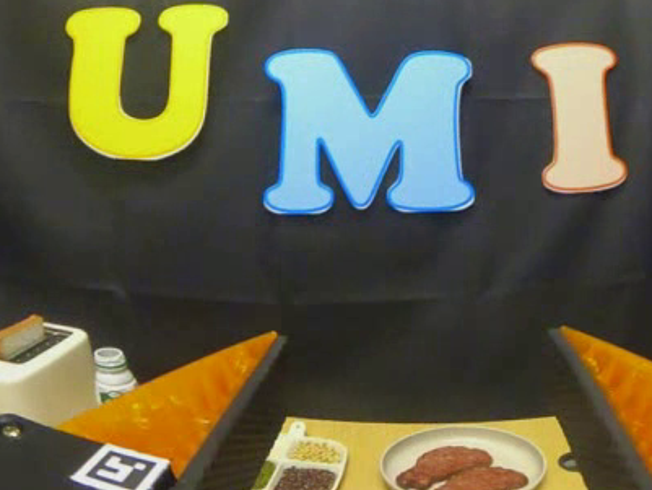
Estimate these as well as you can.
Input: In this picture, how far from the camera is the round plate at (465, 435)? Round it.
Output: 0.68 metres
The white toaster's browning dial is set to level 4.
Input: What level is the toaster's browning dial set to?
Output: Level 4
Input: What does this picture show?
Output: It shows a robot gripper's view of food on a plate, a divided dish and a toaster in front of a dark backdrop with colorful letters.
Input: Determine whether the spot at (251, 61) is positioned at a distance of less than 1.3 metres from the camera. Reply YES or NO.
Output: YES
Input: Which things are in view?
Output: There are three big letters, a toaster with bread, a white bottle, a divided dish, a plate of brown food and orange gripper fingers.
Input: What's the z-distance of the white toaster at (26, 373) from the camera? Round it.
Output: 0.54 metres
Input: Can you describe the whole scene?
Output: Large yellow, blue and peach letters hang on a dark cloth backdrop. Below them are a toaster with bread in it, a white bottle, a divided white dish and a plate holding two brown pieces that look like meat. Two orange gripper fingers reach in from the sides.
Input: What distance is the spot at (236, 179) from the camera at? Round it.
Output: 0.86 metres
